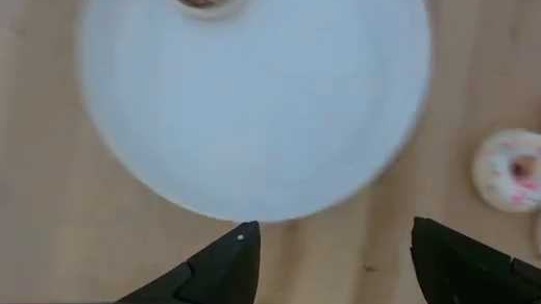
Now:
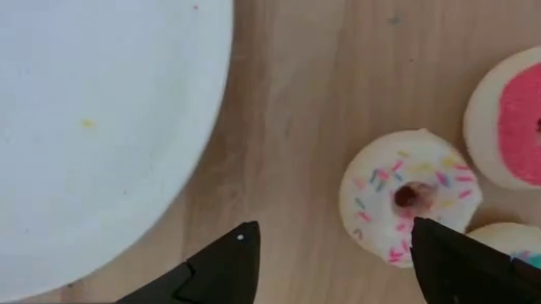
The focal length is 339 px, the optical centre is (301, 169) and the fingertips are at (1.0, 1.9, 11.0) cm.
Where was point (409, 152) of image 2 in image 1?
[517, 135]
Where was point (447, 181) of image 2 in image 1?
out of view
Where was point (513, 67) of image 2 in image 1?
out of view
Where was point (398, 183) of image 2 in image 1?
[515, 152]
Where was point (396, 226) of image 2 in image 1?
[516, 181]
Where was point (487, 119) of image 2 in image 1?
out of view
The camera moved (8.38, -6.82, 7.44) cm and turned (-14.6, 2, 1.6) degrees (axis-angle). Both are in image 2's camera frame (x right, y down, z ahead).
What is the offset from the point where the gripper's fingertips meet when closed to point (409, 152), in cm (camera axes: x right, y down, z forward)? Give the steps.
In image 1: (517, 135)
Lens distortion: small
With the camera's turn undone = (517, 135) rotated by (14.6, -2, -1.6) degrees = (511, 39)
Parallax in y = 39 - 152 = -113 px
Pixels from centre = 39 - 169 = -130 px
Depth = (focal length · move down - pixels from centre · move ahead) / parallax = (339 · (-6.82) - (-130) · 7.44) / (-113) = (-2311.98 - (-967.2)) / (-113) = -1344.78 / (-113) = 11.9 cm
Right of the camera = (x - centre x) · depth / focal length = (409 - 301) · 11.9 / 339 = 3.8 cm
Down from the camera = (y - centre y) · depth / focal length = (152 - 169) · 11.9 / 339 = -0.6 cm
From the fingertips = (right, down, depth) - fingertips = (3.8, -0.6, 11.9) - (1.0, 1.9, 11.0) = (2.8, -2.5, 0.9) cm
If I closed now, would that point be between the fingertips? no
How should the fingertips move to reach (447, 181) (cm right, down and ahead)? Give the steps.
In image 1: out of view, so can't triangulate
Estimated depth ≈ 12.4 cm
Right of the camera = (x - centre x) · depth / focal length = (447 - 301) · 12.4 / 339 = 5.3 cm
Down from the camera = (y - centre y) · depth / focal length = (181 - 169) · 12.4 / 339 = 0.4 cm
From the fingertips = (right, down, depth) - fingertips = (5.3, 0.4, 12.4) - (1.0, 1.9, 11.0) = (4.3, -1.5, 1.4) cm
If I closed now, would that point be between the fingertips? no
